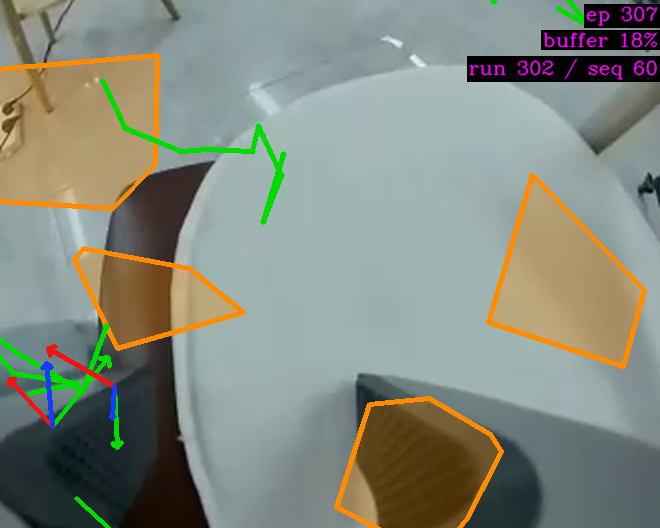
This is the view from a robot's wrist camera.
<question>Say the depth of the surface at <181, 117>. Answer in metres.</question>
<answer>approx. 0.626 m</answer>
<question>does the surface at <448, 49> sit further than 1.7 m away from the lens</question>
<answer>no</answer>
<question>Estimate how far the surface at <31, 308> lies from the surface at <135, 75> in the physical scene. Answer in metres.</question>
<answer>approx. 0.693 m</answer>
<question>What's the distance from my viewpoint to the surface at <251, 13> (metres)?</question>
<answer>approx. 0.764 m</answer>
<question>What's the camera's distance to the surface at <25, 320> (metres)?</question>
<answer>approx. 0.462 m</answer>
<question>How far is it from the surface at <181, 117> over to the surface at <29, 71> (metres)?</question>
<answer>approx. 0.482 m</answer>
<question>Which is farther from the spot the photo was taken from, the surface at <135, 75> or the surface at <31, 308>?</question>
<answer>the surface at <135, 75></answer>
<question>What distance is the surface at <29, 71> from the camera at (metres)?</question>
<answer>approx. 0.449 m</answer>
